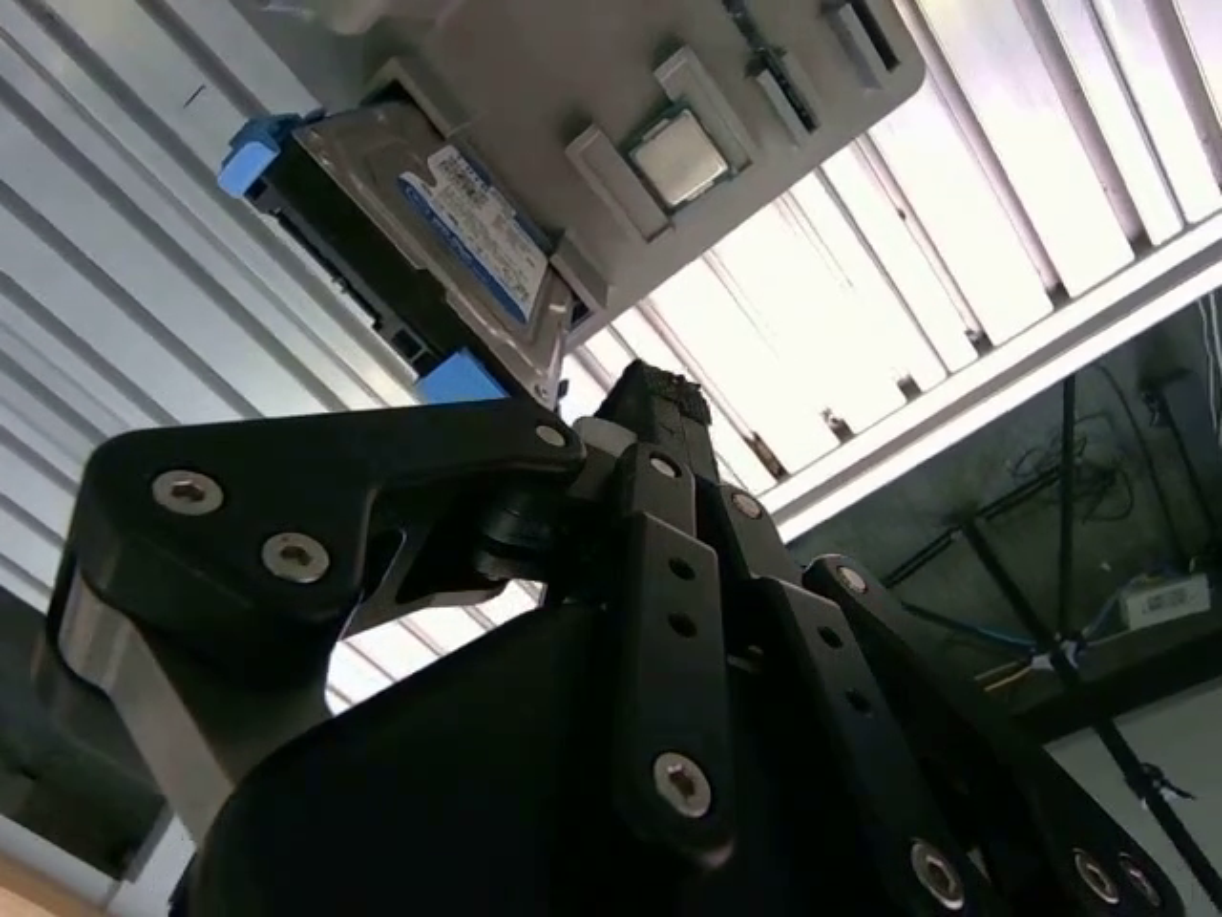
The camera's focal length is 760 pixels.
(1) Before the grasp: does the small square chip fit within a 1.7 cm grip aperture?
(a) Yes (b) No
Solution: b
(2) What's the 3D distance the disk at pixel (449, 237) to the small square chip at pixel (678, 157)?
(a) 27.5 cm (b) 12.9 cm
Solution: b
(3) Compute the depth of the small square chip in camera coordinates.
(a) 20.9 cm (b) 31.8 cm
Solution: b
